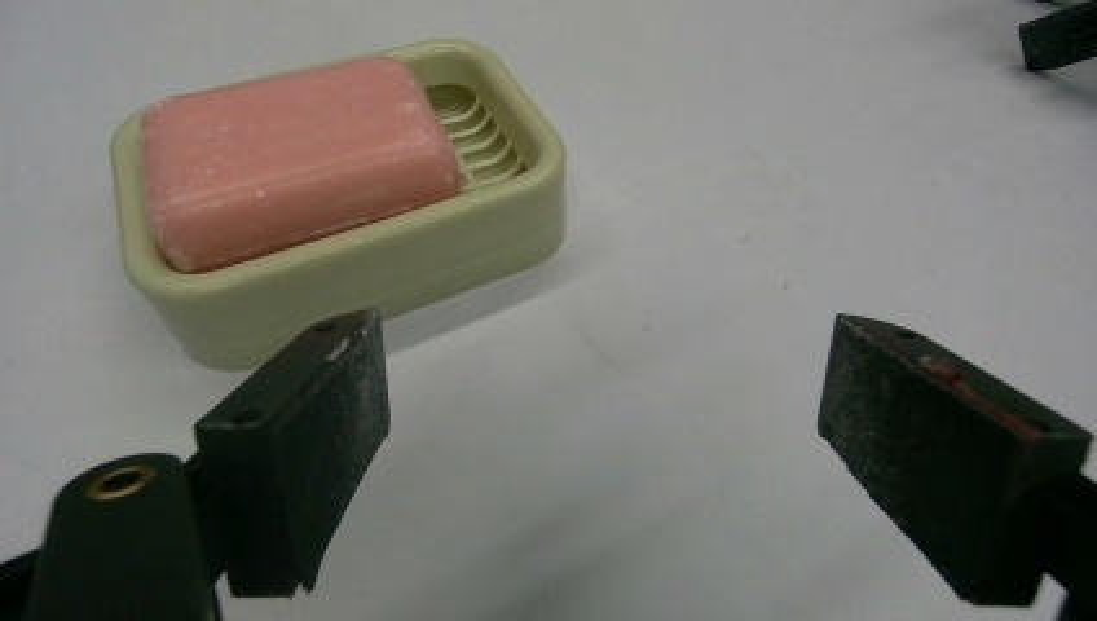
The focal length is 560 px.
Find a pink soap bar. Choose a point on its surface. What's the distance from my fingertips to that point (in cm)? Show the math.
Where the fingertips would meet: pixel (599, 343), depth ≈ 11.2 cm
Pink soap bar: pixel (296, 156), depth ≈ 14.1 cm
Forward = object depth − fingertip depth = 14.1 − 11.2 = 2.9 cm
Right of the fingertips ≈ -7.4 cm
Down from the fingertips ≈ -4.5 cm
Straight-line distance = √(forward² + right² + down²) = √(2.9² + (-7.4)² + (-4.5)²) = 9.1 cm
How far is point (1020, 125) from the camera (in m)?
0.241
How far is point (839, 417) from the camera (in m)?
0.089
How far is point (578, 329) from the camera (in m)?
0.169
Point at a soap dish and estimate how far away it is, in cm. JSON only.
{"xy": [417, 257], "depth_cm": 15.5}
